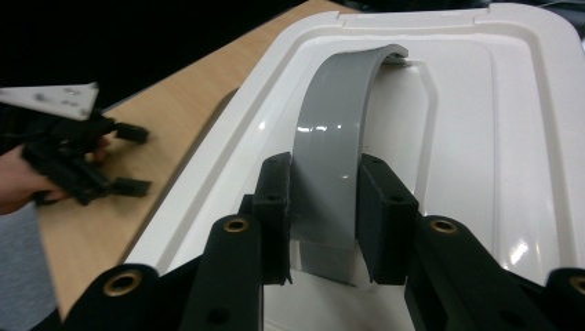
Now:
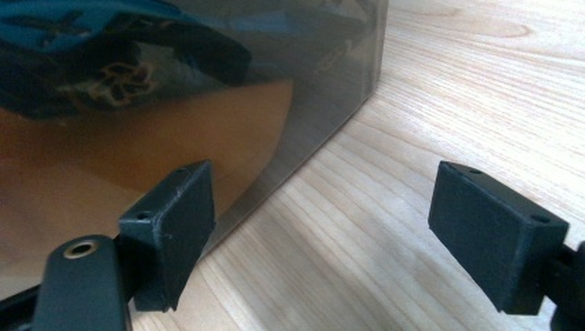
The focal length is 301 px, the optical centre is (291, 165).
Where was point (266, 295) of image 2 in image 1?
out of view
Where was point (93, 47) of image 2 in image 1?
moved
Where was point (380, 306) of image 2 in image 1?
out of view
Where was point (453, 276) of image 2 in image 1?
out of view
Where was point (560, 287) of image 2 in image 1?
on the gripper
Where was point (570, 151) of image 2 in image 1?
out of view
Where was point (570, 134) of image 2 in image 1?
out of view
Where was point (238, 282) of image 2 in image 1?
out of view
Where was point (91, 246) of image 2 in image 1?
on the gripper
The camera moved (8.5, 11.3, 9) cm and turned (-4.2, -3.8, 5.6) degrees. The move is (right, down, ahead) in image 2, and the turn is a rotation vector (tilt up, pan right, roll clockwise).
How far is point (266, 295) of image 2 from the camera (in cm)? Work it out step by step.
Same point in image 1: out of view, so can't triangulate
Estimated depth ~ 12.6 cm
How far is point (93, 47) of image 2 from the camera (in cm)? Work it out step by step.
Same point in image 1: it moved, so can't triangulate
Estimated depth ~ 7.2 cm
